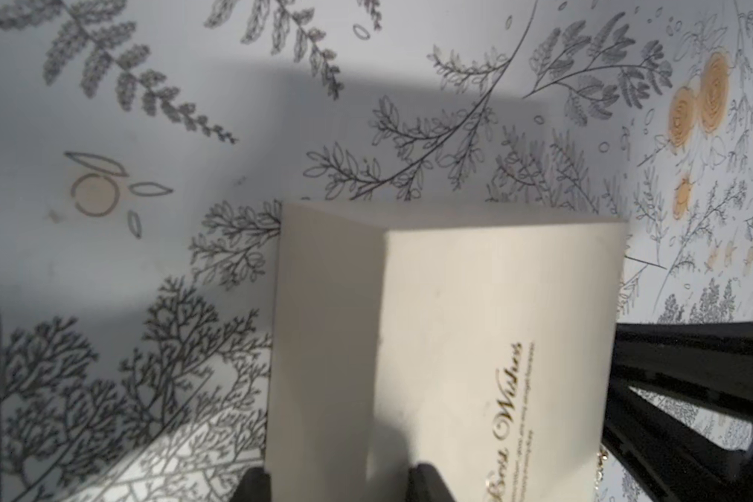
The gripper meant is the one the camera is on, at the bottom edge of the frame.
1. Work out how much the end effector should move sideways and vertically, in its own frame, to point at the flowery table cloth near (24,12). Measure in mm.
48 left, 77 up
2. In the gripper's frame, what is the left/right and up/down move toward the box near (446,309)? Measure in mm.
22 right, 29 up
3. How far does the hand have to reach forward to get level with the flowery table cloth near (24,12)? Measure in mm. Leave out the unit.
22
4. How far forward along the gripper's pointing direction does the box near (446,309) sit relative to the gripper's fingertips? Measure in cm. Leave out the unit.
1.3
